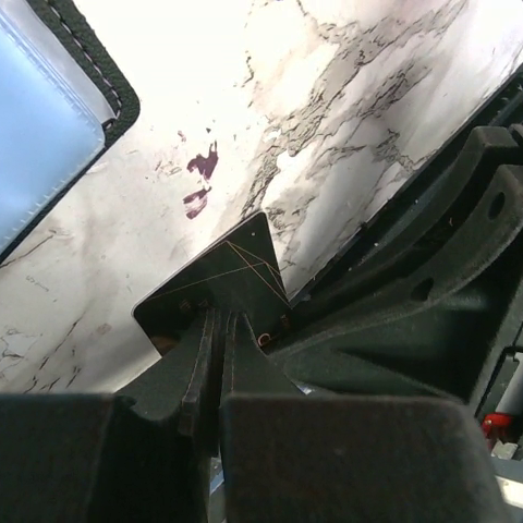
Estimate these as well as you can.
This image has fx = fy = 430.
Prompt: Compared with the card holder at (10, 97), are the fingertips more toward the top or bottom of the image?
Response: Bottom.

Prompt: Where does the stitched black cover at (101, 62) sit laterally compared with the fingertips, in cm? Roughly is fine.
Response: Left by 2 cm.

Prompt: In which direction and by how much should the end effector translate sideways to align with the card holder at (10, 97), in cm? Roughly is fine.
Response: Left by 3 cm.

